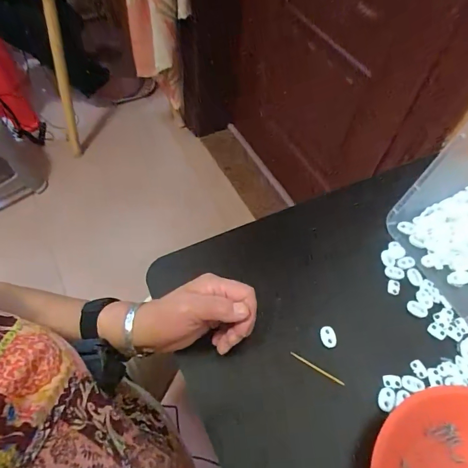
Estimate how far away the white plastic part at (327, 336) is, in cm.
40.3
